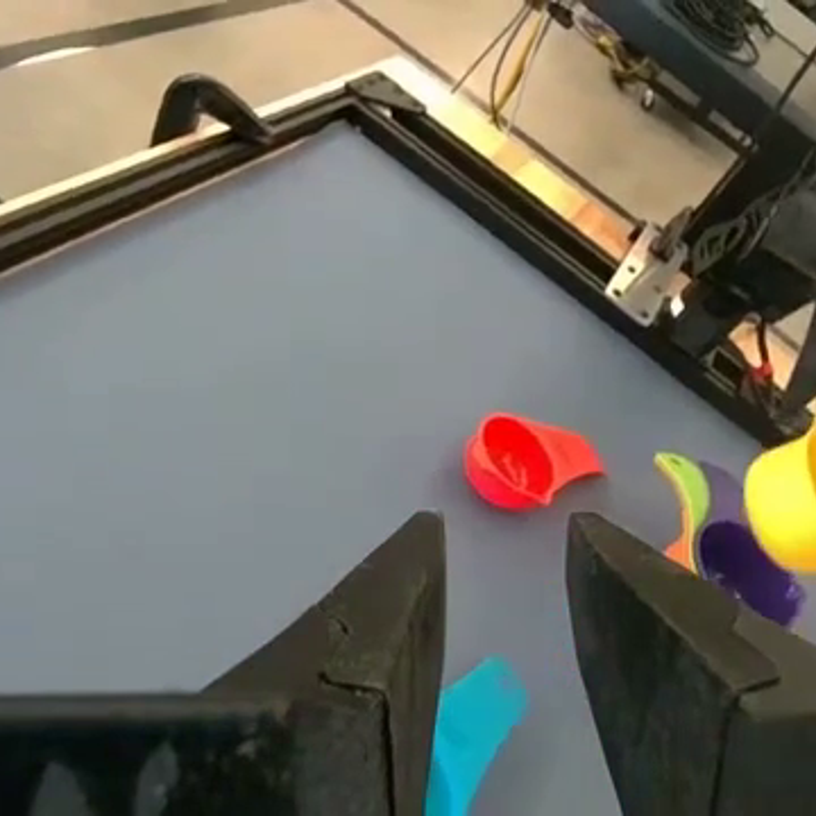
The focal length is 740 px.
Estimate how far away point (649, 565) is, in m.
0.086
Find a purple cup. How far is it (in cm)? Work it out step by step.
Location: (735, 565)
Opposite edges: (699, 534), (800, 601)
Span in the image = sqrt((800 - 699)**2 + (601 - 534)**2) = 121 px
True span ~ 7.0 cm
Depth = focal length * true span / span in the image = 740 * 7.0 / 121 = 42.8 cm
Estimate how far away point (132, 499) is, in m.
0.361
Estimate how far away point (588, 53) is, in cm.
374.5
